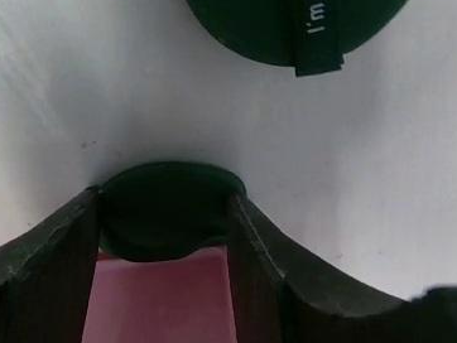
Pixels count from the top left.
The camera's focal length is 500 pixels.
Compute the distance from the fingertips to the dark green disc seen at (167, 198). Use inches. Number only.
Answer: 0.3
